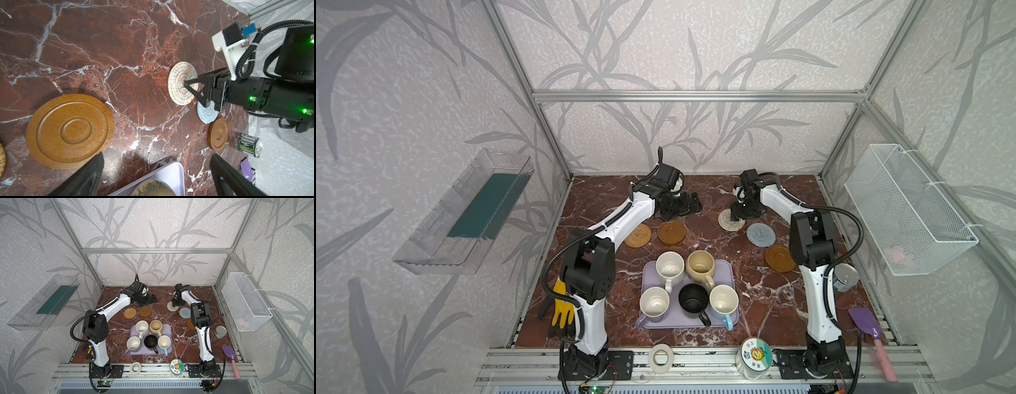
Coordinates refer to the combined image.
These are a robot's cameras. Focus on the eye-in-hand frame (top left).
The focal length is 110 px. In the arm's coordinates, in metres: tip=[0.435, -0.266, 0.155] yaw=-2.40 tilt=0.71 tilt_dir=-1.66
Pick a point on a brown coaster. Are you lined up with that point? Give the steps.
Brown coaster: pixel (69, 131)
Going straight down, the gripper lands at: (117, 124)
Offset right in the picture ≈ -0.074 m
Offset up in the picture ≈ 0.001 m
Picture right, in the arm's axes = (cos(yaw), sin(yaw)) = (cos(-2.40), sin(-2.40)) = (-0.737, -0.675)
Picture up, in the arm's axes = (-sin(yaw), cos(yaw)) = (0.675, -0.737)
Move = offset right * picture right + offset up * picture up = -0.074 * (-0.737, -0.675) + 0.001 * (0.675, -0.737) = (0.055, 0.049) m
Goal = tip + move = (0.435, -0.266) + (0.055, 0.049) = (0.490, -0.217) m
Length of the move = sqrt(0.055^2 + 0.049^2) = 0.074 m
Lined up (within 0.02 m)? 0.074 >= 0.02, so no
